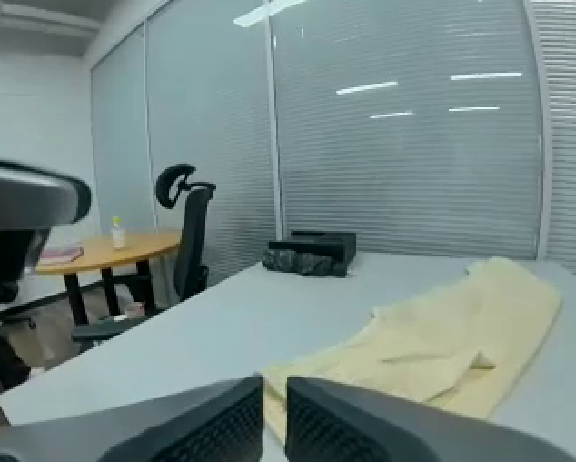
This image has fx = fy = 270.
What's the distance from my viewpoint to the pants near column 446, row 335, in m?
Somewhere near 0.381 meters.

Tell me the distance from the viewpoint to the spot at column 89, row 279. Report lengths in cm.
242.6 centimeters.

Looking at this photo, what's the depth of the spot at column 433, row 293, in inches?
Depth: 22.3 inches.

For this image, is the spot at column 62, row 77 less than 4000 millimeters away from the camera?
Yes.

